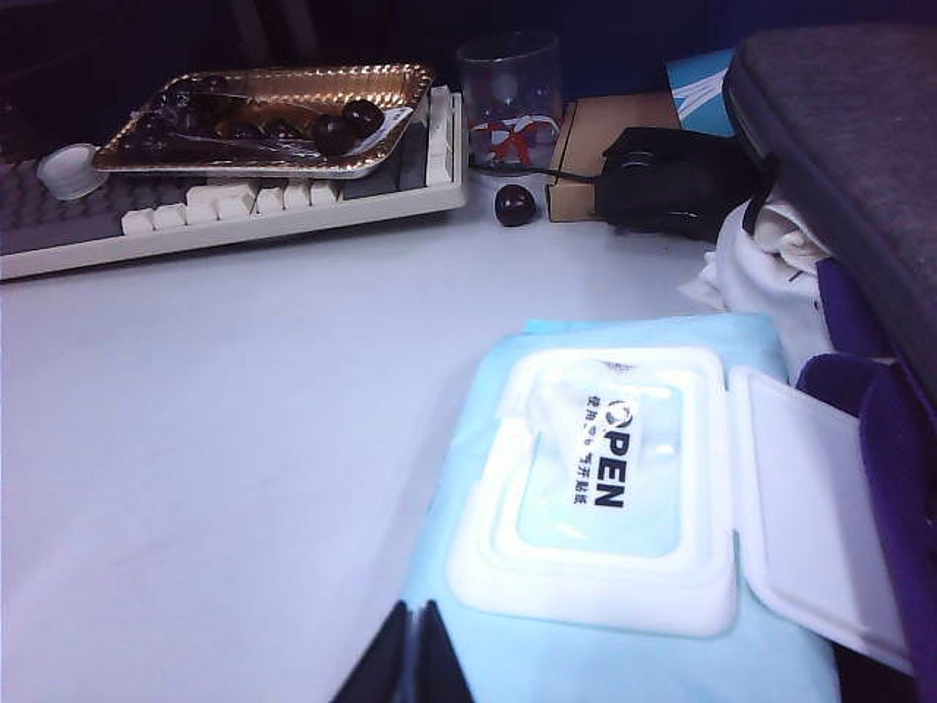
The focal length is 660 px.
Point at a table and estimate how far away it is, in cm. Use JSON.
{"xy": [221, 412], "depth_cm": 34.8}
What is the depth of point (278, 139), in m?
0.480
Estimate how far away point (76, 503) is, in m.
0.307
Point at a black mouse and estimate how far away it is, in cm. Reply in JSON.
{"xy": [658, 176], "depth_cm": 39.7}
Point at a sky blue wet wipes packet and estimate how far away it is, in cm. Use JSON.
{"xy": [615, 668], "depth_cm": 18.0}
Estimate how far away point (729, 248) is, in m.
0.324
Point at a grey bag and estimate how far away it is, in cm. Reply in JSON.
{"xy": [851, 145], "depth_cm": 26.3}
